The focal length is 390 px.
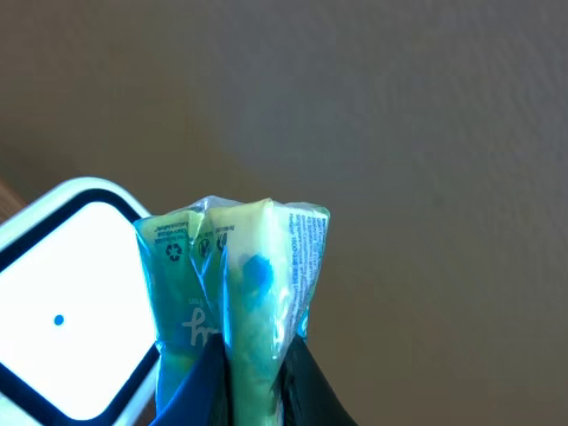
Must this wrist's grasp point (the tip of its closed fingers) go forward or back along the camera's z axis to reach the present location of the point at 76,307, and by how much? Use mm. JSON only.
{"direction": "forward", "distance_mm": 48}

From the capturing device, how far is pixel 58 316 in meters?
0.136

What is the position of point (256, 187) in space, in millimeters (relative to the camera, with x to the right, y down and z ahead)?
(-17, -15, 226)

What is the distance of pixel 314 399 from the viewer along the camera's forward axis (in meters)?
0.063

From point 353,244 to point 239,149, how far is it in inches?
3.51

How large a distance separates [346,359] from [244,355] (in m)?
0.217

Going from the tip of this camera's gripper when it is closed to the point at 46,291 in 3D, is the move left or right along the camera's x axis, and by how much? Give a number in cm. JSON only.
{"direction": "left", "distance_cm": 8.2}

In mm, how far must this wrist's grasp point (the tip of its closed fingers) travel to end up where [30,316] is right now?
91

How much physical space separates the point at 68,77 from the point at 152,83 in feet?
0.162

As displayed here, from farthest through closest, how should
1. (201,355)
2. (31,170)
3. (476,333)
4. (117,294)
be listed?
(476,333) → (31,170) → (117,294) → (201,355)

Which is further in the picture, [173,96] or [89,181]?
[173,96]

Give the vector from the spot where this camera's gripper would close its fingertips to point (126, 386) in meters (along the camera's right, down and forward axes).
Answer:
(-0.054, 0.033, 0.050)

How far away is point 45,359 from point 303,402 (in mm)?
112

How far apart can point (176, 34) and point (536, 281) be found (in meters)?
0.248

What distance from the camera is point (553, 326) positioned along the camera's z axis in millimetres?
250

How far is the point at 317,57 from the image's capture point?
0.639 feet

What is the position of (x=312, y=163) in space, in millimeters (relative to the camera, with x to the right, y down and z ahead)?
(16, -28, 218)

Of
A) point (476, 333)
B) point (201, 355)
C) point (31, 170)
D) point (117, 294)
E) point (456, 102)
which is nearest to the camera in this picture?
point (201, 355)

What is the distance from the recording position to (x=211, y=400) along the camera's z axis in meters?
0.062

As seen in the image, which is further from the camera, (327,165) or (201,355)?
(327,165)

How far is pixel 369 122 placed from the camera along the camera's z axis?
0.678ft

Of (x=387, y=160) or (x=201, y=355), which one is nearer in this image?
(x=201, y=355)

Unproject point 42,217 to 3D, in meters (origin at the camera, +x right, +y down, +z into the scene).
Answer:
(-0.096, 0.002, 0.146)

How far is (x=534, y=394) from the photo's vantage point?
0.274 meters

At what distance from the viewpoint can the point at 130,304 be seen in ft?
0.519

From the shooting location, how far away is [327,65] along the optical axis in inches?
7.72
